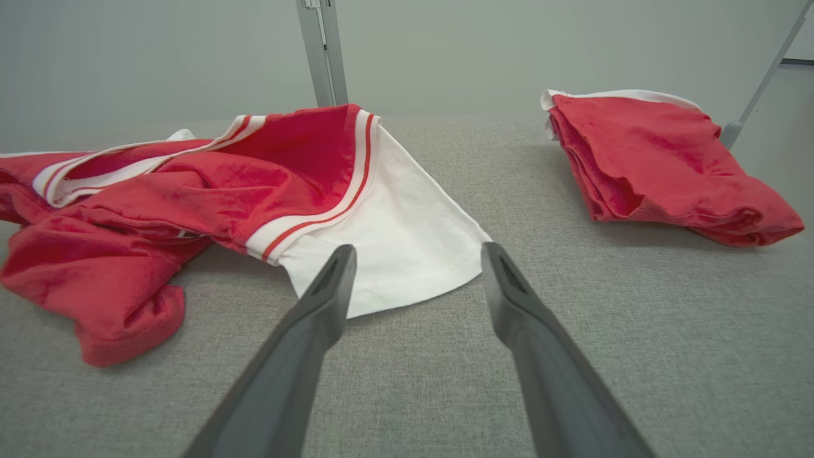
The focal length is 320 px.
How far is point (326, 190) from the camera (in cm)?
23.7
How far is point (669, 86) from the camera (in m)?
0.68
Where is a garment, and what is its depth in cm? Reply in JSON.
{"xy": [303, 185], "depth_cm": 22.2}
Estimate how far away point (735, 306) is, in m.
0.18
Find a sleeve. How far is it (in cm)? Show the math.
Location: (91, 269)
Endpoints: (86, 362), (111, 226)
Size in pixels = sqrt((111 - 86)**2 + (362 - 226)**2) = 138 px
Real size ~ 7.4 cm
Depth = focal length * real size / size in pixels = 320 * 7.4 / 138 = 17.2 cm
